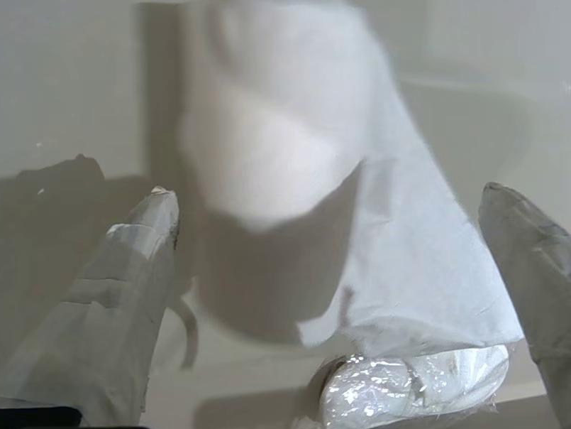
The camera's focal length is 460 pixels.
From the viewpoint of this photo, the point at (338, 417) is 49.2 cm away.
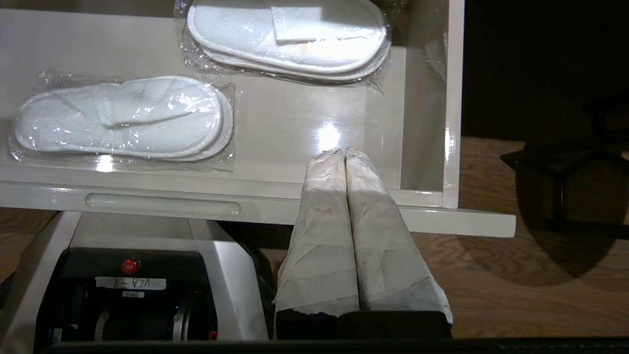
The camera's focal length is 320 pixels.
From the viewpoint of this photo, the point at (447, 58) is 30.1 cm away.
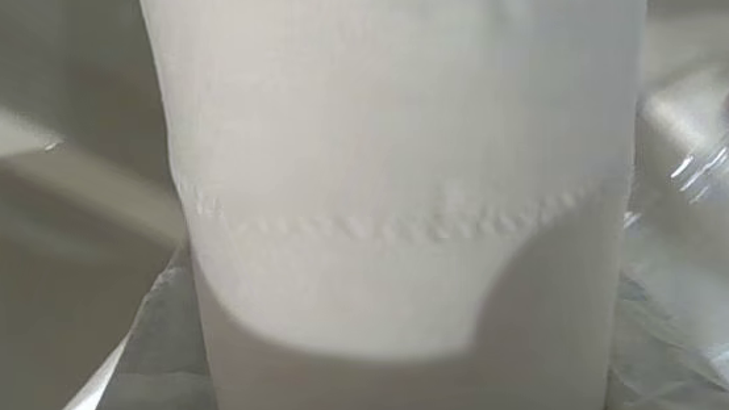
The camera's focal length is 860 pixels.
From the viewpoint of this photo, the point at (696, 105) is 35.9 cm away.
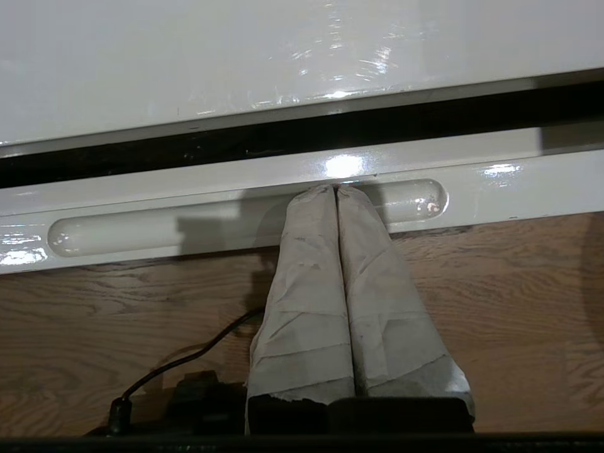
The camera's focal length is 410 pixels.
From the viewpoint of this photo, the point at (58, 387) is 73.0 cm away.
